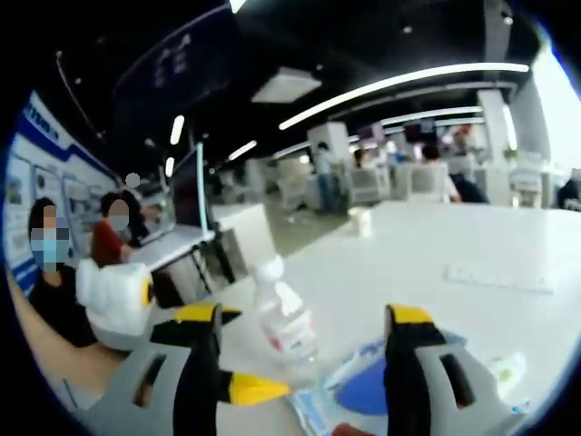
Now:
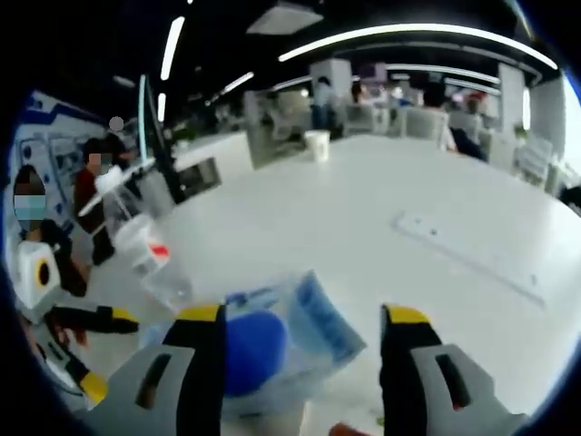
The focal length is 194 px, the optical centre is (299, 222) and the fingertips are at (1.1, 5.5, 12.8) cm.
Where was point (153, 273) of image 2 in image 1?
[306, 347]
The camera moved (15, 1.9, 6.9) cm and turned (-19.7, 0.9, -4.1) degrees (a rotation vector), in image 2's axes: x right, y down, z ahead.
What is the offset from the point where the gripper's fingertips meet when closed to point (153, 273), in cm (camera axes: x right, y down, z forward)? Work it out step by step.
In image 1: (306, 347)
Lens distortion: too large to triangulate
Estimated depth: about 15.7 cm
Right of the camera: about -15.5 cm
Down from the camera: about 5.4 cm
Offset = (right, down, depth) - fingertips = (-15.5, 5.4, 15.7) - (1.1, 5.5, 12.8) = (-16.6, -0.1, 2.9) cm
Between the fingers? no
